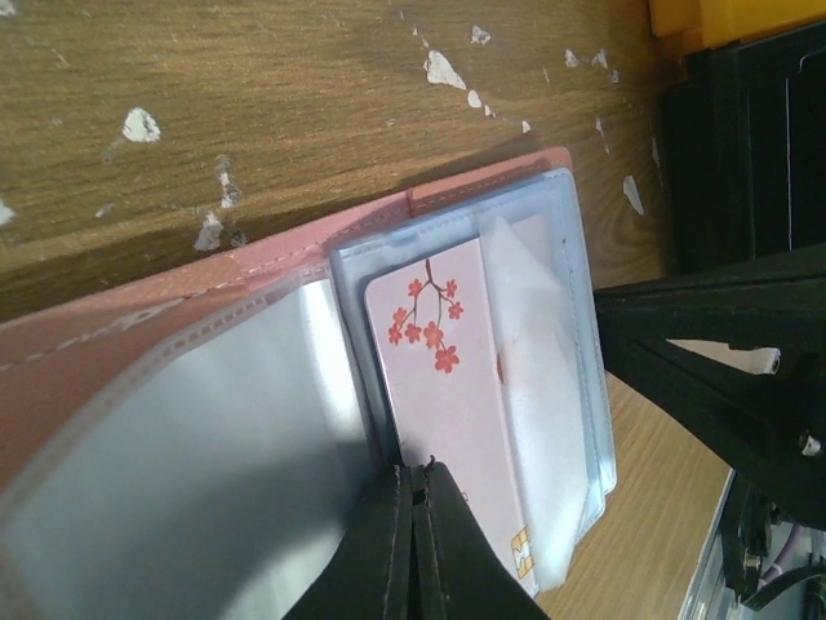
Own-frame vertical fingertip shift toward the blossom-printed card at (429, 313): up
the blossom-printed card at (429, 313) forward separation from the gripper tips along the gripper's axis: 14 mm
